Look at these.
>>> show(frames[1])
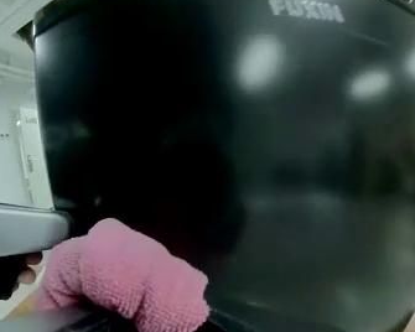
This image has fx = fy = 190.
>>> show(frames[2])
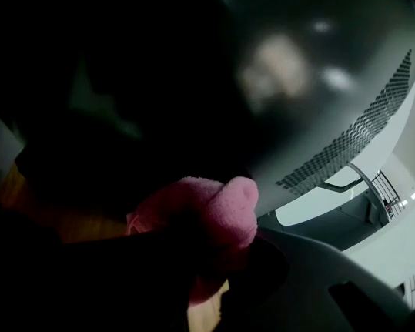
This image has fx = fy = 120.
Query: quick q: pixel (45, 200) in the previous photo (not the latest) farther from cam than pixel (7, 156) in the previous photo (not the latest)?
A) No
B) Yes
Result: B) Yes
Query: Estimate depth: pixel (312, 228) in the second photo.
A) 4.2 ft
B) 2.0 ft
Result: B) 2.0 ft
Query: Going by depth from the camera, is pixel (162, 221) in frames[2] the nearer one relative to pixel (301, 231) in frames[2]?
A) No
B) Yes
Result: B) Yes
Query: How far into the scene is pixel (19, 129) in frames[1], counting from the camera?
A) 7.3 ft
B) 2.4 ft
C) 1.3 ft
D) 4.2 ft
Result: A) 7.3 ft
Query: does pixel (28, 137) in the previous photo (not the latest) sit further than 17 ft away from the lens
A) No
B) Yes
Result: A) No
